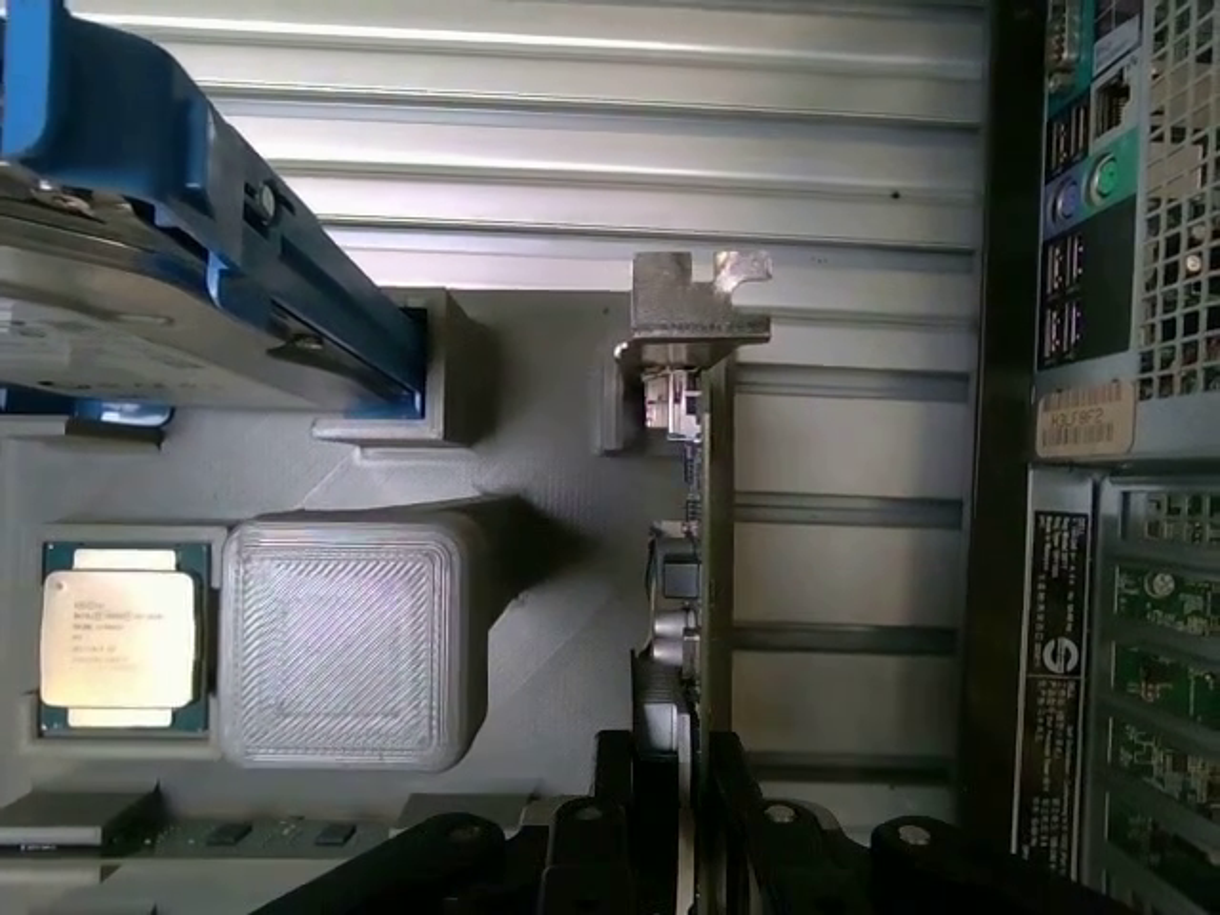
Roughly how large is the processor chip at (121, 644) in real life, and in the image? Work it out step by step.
Actual size ≈ 4.3 cm
Edge pixels: (40, 644), (195, 644)
Size in the image = 195 − 40 = 155 px
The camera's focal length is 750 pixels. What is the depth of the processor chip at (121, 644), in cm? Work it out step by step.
Depth = focal length × actual size / size in the image = 750 × 4.3 / 155 = 20.8 cm
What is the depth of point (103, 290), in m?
0.100
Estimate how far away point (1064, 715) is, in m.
0.209
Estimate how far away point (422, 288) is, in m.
0.189
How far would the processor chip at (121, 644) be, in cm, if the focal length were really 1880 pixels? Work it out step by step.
Depth = focal length × actual size / size in the image = 1880 × 4.3 / 155 = 52.2 cm
